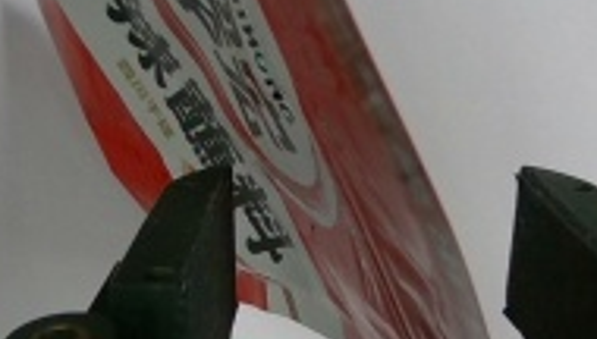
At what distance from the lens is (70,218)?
0.859 ft

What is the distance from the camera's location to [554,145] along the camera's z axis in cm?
34.0

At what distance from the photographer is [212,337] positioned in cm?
8.5

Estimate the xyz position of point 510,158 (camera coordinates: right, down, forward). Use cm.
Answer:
(10.4, -0.5, 33.0)

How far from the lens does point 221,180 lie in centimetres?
10.1

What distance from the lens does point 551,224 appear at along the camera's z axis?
88 millimetres

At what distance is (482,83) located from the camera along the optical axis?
0.34m

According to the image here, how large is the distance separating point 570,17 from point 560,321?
1.032ft

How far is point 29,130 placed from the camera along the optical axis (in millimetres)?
265

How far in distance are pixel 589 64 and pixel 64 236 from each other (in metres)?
0.28

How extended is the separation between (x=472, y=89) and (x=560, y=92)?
0.05 metres

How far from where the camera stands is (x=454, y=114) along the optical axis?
12.83 inches

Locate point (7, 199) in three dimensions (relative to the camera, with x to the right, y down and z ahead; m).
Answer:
(-0.108, 0.011, 0.257)

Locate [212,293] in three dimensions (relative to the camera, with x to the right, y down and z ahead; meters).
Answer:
(-0.011, 0.016, 0.087)

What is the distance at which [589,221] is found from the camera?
83 mm
